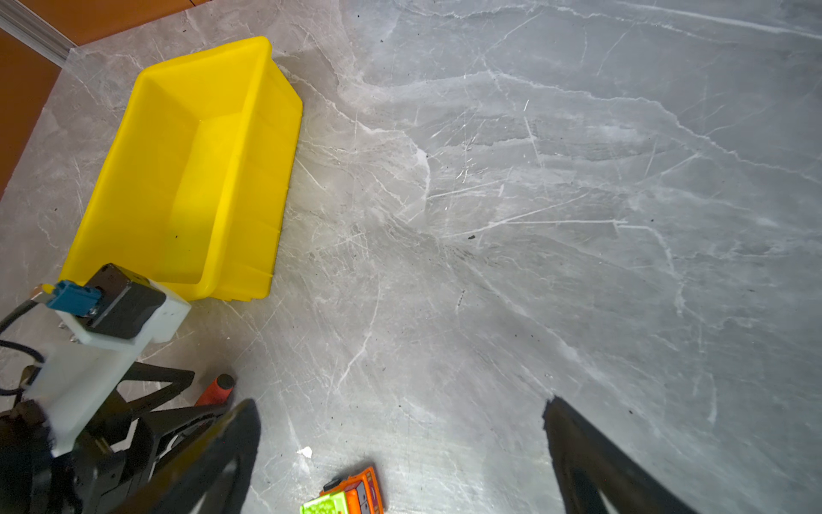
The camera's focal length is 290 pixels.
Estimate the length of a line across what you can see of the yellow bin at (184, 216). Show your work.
Physical size ≈ 18.4 cm
Edge pixels: (110, 149), (288, 182)
Apparent size = √((288 - 110)² + (182 - 149)²) = 181 px
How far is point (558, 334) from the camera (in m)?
0.209
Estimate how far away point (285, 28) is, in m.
0.404
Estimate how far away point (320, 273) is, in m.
0.278
